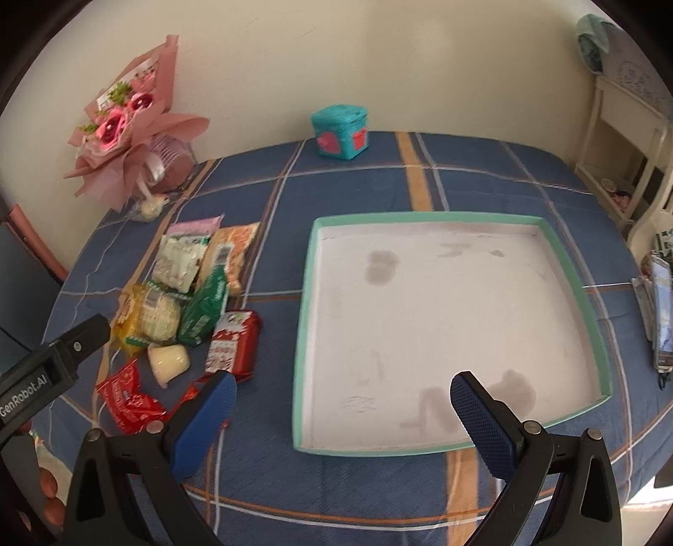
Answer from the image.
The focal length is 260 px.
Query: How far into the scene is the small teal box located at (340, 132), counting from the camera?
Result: 35.5 centimeters
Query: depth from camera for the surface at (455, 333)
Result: 21.6 centimeters
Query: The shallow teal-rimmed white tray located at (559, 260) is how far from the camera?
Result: 22.2 centimeters
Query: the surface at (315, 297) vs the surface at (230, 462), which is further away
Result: the surface at (315, 297)
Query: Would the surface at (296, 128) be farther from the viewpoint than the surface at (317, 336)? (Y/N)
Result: Y
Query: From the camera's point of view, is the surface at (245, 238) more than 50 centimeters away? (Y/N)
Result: N
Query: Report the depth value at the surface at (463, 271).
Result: 25.0 centimeters
